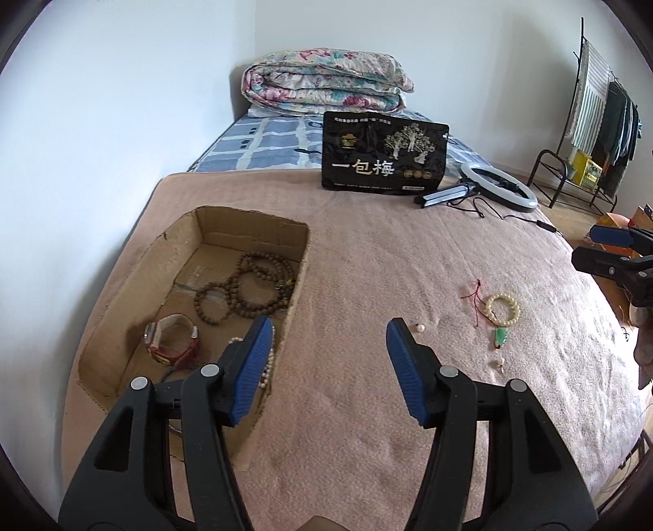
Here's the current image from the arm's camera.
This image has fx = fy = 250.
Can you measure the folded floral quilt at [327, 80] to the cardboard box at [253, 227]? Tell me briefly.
Straight-line distance, the folded floral quilt at [327, 80] to the cardboard box at [253, 227]: 91.1 centimetres.

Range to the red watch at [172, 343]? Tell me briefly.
Looking through the camera, the red watch at [172, 343] is about 21.9 centimetres away.

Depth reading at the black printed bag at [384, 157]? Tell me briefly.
The camera is separated from the black printed bag at [384, 157] by 42.3 centimetres.

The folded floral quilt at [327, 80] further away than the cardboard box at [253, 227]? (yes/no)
Yes

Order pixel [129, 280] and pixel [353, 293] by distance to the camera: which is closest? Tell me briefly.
For pixel [129, 280] versus pixel [353, 293], closer to the camera is pixel [129, 280].

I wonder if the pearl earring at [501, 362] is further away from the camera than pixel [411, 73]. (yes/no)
No

